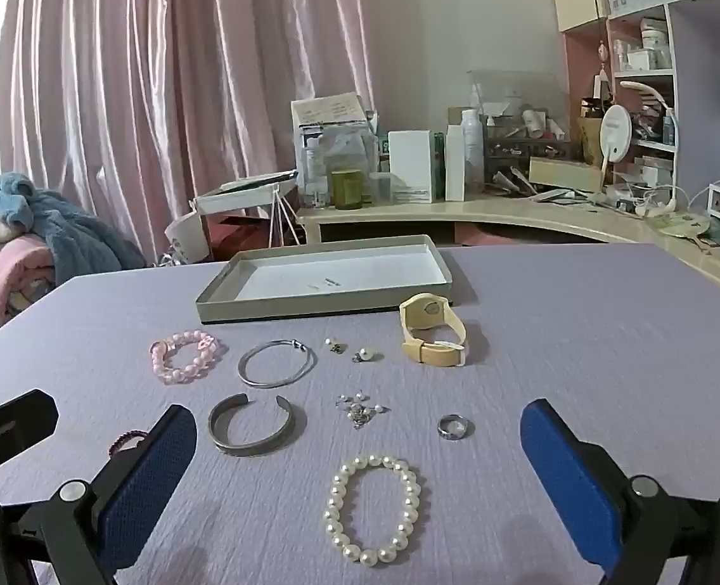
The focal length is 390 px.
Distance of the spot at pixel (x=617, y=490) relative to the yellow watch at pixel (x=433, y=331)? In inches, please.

Just about 12.6 inches.

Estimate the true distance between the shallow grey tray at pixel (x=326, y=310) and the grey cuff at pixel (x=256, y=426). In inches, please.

About 6.9 inches apart.

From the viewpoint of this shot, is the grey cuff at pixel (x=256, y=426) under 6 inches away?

No.

